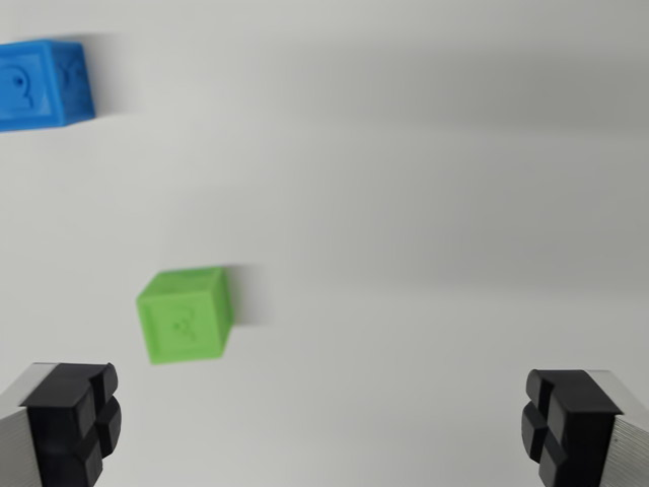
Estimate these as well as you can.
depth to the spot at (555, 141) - 394 millimeters.
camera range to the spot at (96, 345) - 439 millimeters.
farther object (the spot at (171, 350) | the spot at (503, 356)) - The spot at (503, 356).
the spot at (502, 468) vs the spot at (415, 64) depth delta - 114 millimeters.
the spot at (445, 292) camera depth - 432 millimeters.
